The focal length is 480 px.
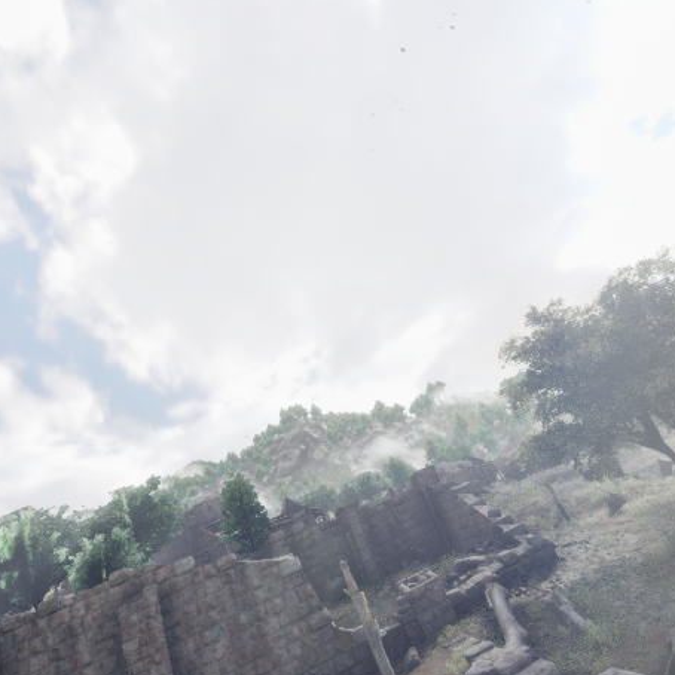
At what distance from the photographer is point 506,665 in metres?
12.0

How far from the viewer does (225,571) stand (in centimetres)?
1757

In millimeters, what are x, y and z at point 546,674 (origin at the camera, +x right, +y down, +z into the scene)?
(4450, 7163, 10855)

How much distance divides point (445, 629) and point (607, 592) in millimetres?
5249

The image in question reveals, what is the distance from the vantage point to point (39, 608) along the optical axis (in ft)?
54.0

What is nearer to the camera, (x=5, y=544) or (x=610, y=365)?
(x=610, y=365)

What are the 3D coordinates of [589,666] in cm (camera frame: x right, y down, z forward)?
(584, 762, 1181)

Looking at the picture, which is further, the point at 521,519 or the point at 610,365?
the point at 521,519

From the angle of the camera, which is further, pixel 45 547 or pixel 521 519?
pixel 45 547

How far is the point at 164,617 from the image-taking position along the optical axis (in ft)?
55.0

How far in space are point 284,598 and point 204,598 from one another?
9.13ft

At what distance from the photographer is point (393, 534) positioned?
27.6 m

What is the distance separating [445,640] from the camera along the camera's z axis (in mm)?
16446

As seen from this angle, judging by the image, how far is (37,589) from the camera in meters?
49.2

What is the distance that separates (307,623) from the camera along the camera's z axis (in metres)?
17.2

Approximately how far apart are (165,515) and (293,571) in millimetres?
45326

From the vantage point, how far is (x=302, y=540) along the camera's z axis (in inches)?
1062

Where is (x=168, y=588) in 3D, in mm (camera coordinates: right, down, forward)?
(-5923, 8687, 17166)

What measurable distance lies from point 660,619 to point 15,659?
62.6 ft

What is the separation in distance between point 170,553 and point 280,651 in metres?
66.4

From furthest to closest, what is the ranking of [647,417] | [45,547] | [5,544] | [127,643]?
[45,547]
[5,544]
[647,417]
[127,643]

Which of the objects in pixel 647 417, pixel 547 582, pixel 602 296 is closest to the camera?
pixel 547 582

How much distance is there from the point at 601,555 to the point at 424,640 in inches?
279
